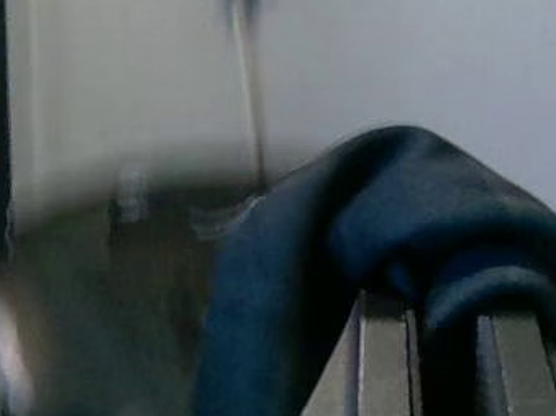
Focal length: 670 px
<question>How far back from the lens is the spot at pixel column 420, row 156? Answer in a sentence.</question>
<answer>Its depth is about 4.4in.</answer>
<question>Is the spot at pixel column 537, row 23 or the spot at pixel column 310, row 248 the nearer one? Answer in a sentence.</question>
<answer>The closer one is the spot at pixel column 310, row 248.</answer>
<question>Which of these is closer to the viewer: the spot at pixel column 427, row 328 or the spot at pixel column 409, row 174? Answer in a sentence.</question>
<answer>That's the spot at pixel column 427, row 328.</answer>
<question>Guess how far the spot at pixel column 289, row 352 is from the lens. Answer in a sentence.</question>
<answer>That's 3.9in.</answer>
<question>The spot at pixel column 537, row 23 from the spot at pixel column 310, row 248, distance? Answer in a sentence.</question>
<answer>It comes to 16.2in.</answer>
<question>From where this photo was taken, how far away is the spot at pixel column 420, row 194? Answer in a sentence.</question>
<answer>The depth is 3.8in.</answer>
